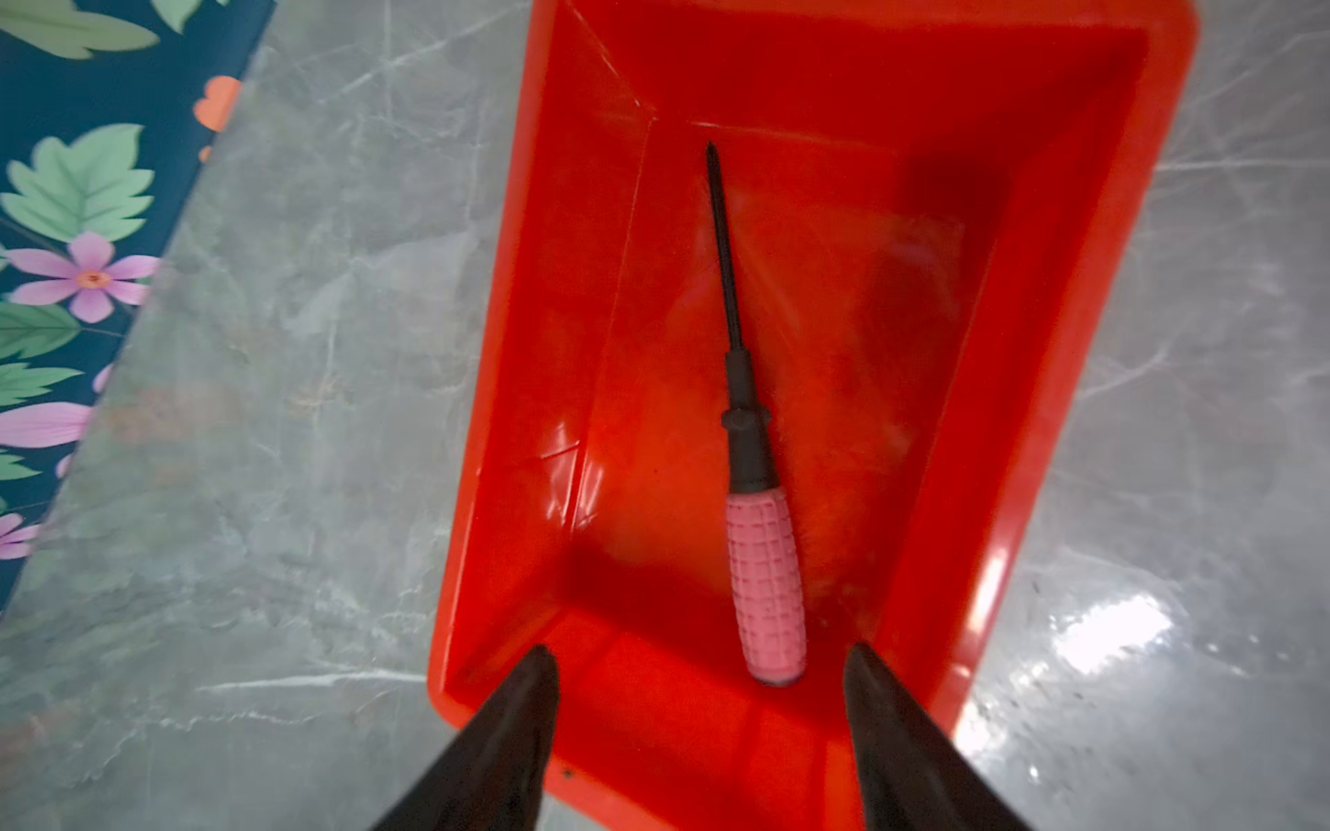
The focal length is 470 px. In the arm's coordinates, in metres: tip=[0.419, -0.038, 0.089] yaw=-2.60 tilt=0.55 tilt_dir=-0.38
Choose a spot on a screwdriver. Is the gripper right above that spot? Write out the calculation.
Screwdriver: at (766, 583)
Going straight down, the gripper lands at: (734, 581)
Gap right in the image: about 0.010 m
Gap up in the image: about 0.001 m
Image right, in the arm's axes = (cos(yaw), sin(yaw)) = (cos(-2.60), sin(-2.60)) = (-0.857, -0.516)
Image up, in the arm's axes = (-sin(yaw), cos(yaw)) = (0.516, -0.857)
Move = gap right * image right + gap up * image up = 0.010 * (-0.857, -0.516) + 0.001 * (0.516, -0.857) = (-0.008, -0.006) m
New position = tip + move = (0.419, -0.038) + (-0.008, -0.006) = (0.411, -0.044) m
Length of the move = sqrt((-0.008)^2 + (-0.006)^2) = 0.010 m
Lined up (within 0.02 m)? 0.010 < 0.02, so yes
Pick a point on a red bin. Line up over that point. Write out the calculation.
Red bin: at (490, 359)
Going straight down, the gripper lands at: (734, 581)
Gap right in the image: about -0.058 m
Gap up in the image: about 0.062 m
Image right, in the arm's axes = (cos(yaw), sin(yaw)) = (cos(-2.60), sin(-2.60)) = (-0.857, -0.516)
Image up, in the arm's axes = (-sin(yaw), cos(yaw)) = (0.516, -0.857)
Move = gap right * image right + gap up * image up = -0.058 * (-0.857, -0.516) + 0.062 * (0.516, -0.857) = (0.082, -0.023) m
New position = tip + move = (0.419, -0.038) + (0.082, -0.023) = (0.501, -0.061) m
Length of the move = sqrt(0.082^2 + (-0.023)^2) = 0.085 m
Already lined up (within 0.02 m)? 0.085 >= 0.02, so no
